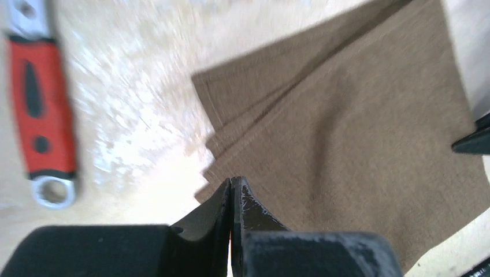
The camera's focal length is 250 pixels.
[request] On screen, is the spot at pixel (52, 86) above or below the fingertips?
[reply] above
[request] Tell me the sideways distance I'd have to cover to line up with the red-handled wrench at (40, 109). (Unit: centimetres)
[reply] left 14.5 centimetres
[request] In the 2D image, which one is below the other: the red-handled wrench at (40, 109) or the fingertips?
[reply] the fingertips
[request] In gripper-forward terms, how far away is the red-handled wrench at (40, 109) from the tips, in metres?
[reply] 0.057 metres
